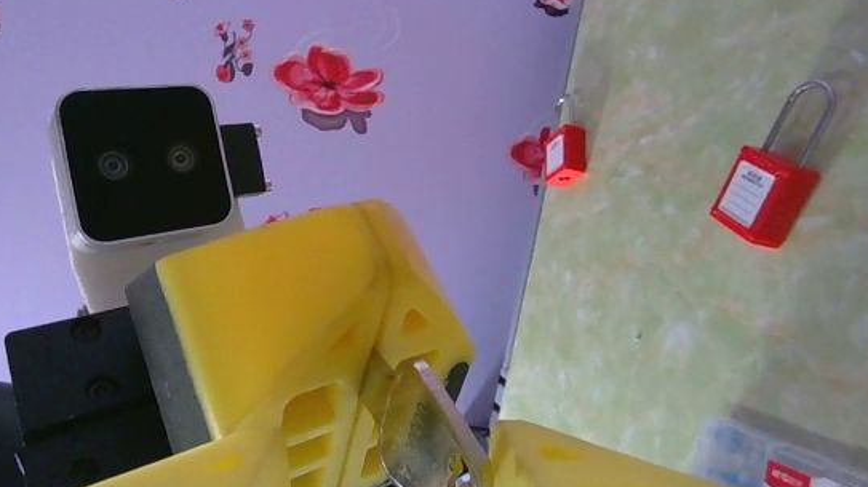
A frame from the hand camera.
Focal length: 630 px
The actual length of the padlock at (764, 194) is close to 9 centimeters.
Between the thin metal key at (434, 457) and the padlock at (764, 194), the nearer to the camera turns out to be the thin metal key.
